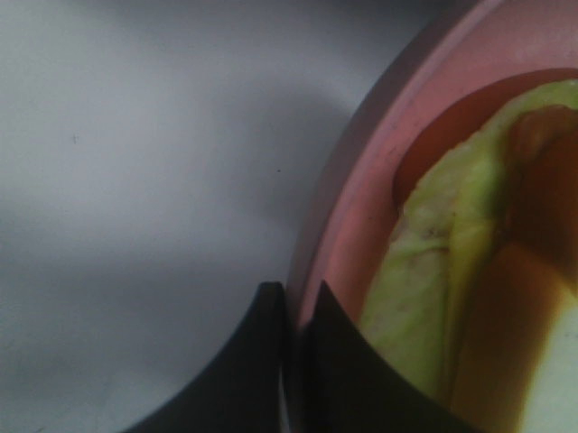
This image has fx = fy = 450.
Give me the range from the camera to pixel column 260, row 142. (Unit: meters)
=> About 0.278 meters
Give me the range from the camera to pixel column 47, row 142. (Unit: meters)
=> About 0.212 meters
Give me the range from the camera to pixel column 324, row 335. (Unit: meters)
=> About 0.089 meters
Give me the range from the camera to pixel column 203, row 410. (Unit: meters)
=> About 0.064 meters
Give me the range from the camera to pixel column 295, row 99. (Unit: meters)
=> About 0.284 meters
